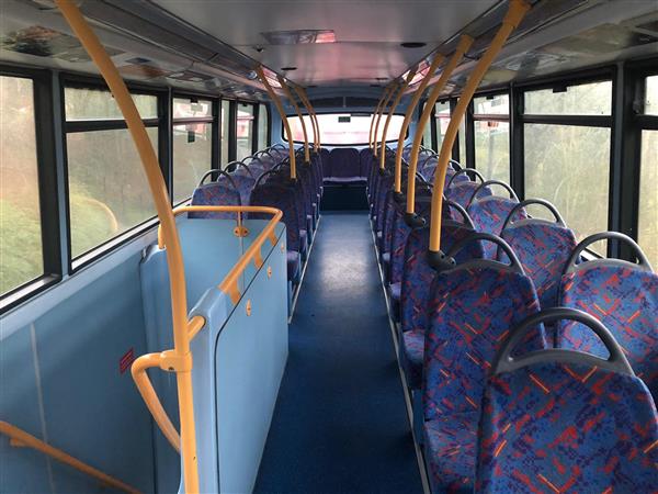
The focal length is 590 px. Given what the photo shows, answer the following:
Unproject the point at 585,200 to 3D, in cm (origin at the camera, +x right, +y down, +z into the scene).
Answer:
(201, -37, 465)

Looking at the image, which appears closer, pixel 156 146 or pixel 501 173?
pixel 156 146

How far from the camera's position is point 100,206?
4152 mm

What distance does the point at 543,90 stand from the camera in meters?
5.77

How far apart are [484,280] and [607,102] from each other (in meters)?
2.54

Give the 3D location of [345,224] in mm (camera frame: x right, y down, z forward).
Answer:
(301, -399, 10500)

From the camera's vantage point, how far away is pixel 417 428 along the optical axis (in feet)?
10.8

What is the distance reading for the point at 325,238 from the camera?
30.3 feet

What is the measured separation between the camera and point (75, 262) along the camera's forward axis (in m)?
3.59

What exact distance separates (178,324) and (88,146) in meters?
2.68

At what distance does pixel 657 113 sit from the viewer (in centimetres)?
365

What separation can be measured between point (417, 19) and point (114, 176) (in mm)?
2546

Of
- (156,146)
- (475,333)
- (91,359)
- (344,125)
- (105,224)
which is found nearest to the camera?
(475,333)

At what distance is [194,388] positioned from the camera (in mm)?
1977

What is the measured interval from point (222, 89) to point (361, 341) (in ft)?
12.1

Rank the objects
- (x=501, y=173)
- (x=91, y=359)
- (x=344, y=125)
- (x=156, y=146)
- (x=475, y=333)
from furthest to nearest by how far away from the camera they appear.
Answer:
1. (x=344, y=125)
2. (x=501, y=173)
3. (x=156, y=146)
4. (x=91, y=359)
5. (x=475, y=333)

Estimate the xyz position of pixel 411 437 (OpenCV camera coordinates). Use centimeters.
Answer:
(49, 113, 351)

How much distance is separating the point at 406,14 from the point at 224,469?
7.40 feet

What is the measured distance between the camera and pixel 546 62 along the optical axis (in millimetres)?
4223

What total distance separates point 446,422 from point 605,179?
2.56 meters

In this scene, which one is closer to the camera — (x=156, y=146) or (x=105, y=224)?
(x=105, y=224)

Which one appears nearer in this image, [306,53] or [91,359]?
[91,359]

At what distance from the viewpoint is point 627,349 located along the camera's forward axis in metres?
2.54
